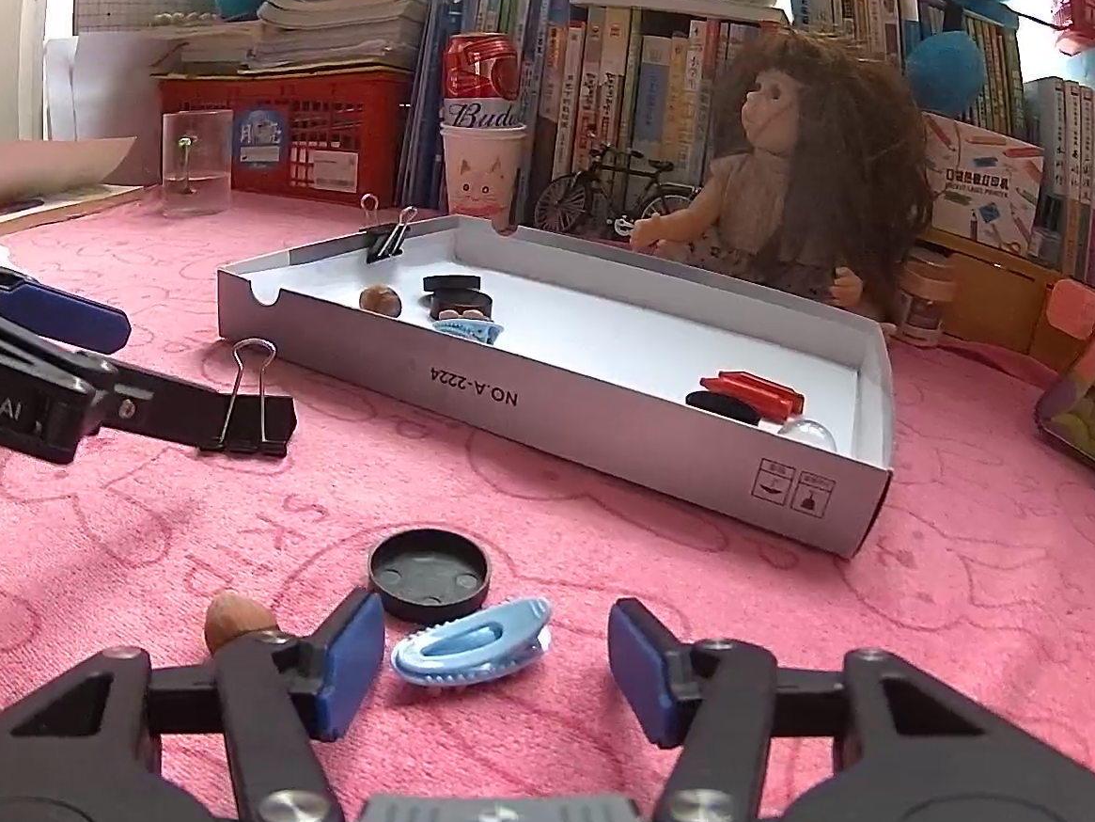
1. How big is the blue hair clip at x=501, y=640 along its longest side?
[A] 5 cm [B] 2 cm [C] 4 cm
[C] 4 cm
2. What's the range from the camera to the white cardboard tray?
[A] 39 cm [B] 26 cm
[A] 39 cm
